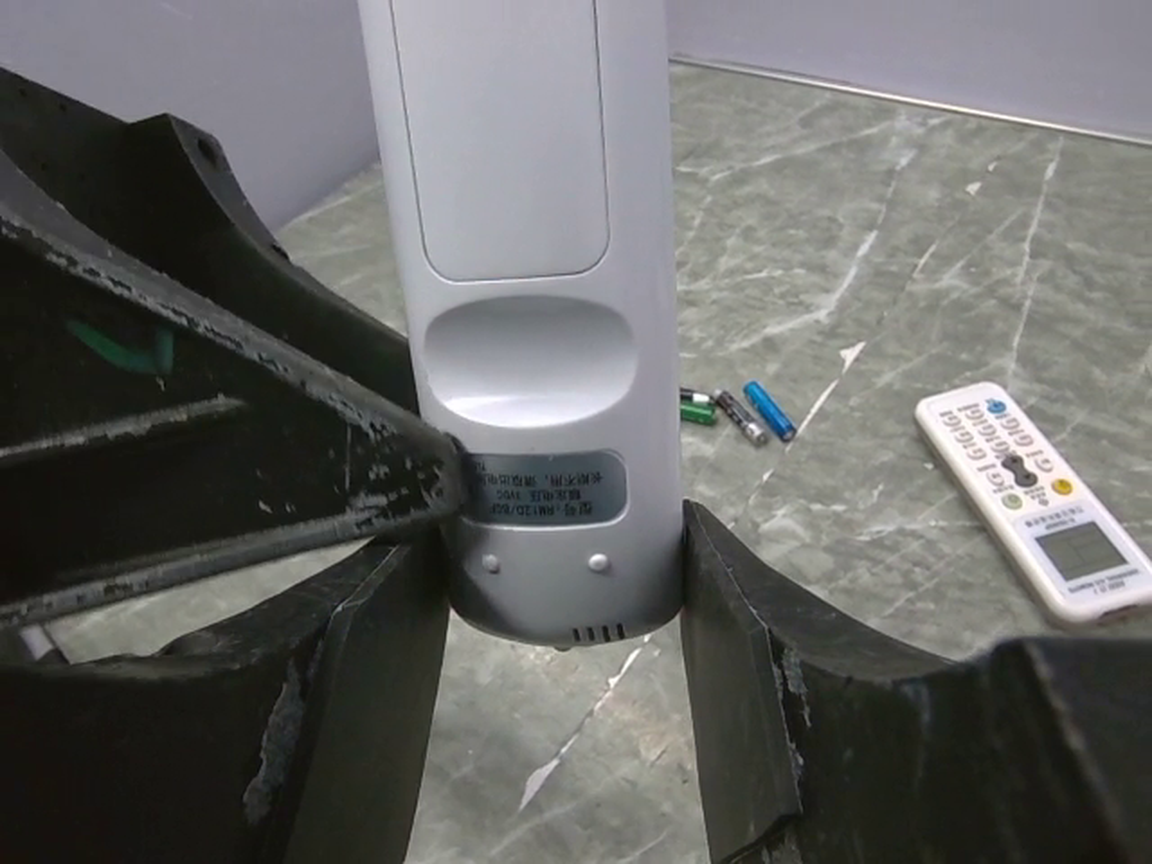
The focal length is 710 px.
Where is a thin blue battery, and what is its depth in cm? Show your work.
Position in the image: (774, 414)
Opposite edges: (748, 384), (792, 439)
Size in the image = √((792 − 748)² + (439 − 384)²) = 70 px
Physical size ≈ 4.3 cm
Distance = focal length × physical size ÷ size in the image = 710 × 4.3 ÷ 70 = 43.6 cm
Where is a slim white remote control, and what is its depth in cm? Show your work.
Position in the image: (1077, 558)
Opposite edges: (940, 394), (1119, 610)
Size in the image = √((1119 − 940)² + (610 − 394)²) = 281 px
Physical size ≈ 13.0 cm
Distance = focal length × physical size ÷ size in the image = 710 × 13.0 ÷ 281 = 32.8 cm
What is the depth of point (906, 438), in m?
0.392
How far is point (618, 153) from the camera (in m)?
0.100
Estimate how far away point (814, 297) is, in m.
0.473
